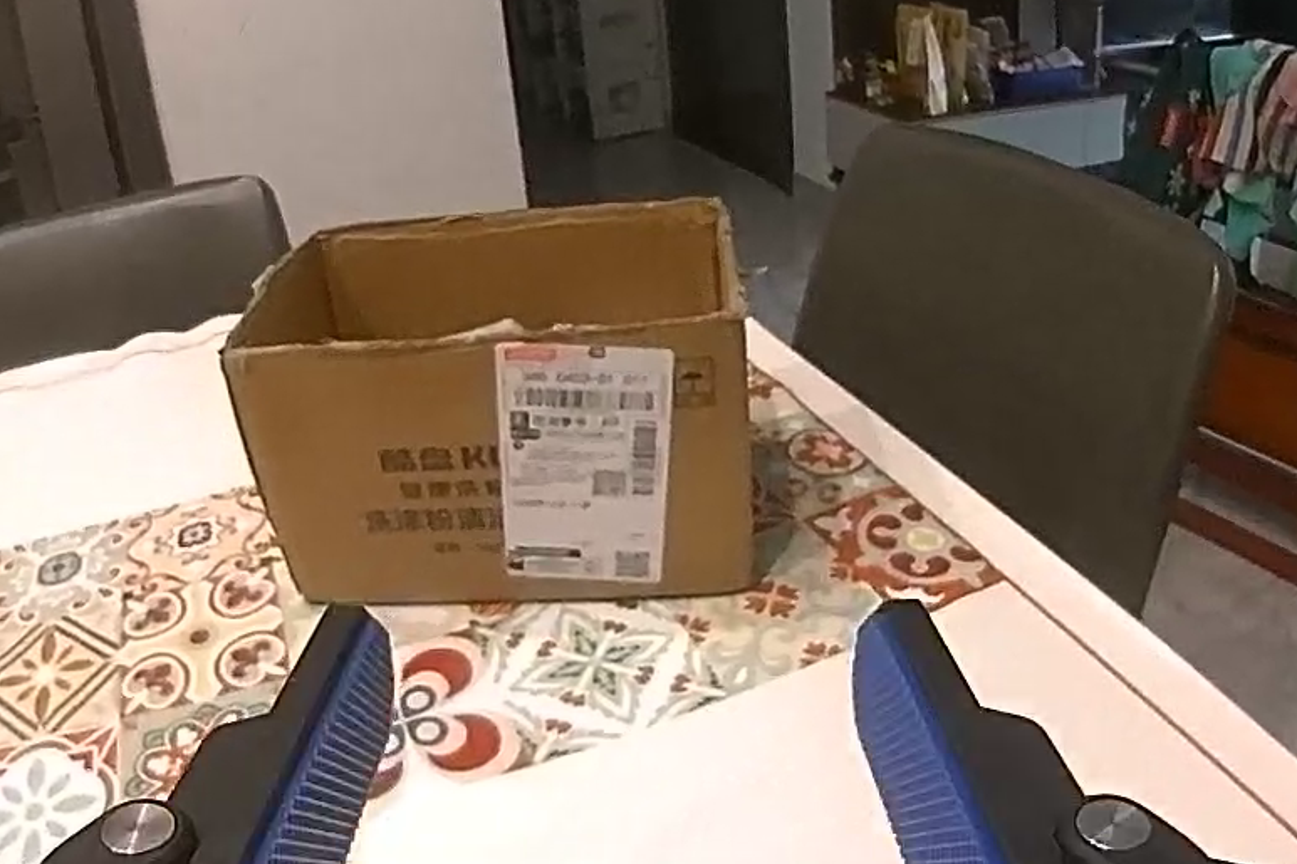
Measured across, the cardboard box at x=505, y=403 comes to 224 mm.
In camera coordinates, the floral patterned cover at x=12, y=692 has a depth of 445 mm.
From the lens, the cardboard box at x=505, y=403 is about 433 mm away.
